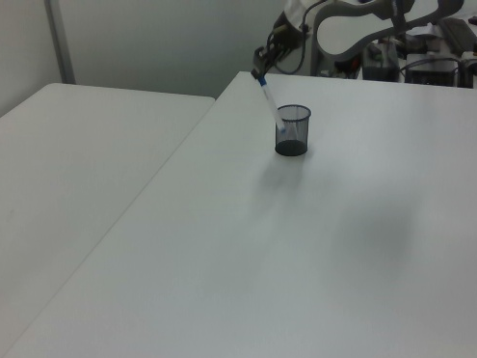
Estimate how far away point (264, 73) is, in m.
1.334
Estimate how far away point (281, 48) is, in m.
1.240
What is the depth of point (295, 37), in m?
1.185
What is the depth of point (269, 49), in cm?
122.5
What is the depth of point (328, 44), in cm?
103.7
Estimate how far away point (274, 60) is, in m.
1.261
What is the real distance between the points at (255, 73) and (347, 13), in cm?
33.5
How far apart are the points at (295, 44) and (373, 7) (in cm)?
24.8
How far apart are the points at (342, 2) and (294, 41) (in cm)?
17.5
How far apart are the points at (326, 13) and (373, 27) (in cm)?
8.8
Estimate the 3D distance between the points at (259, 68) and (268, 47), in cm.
5.2
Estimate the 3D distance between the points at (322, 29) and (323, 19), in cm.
1.6
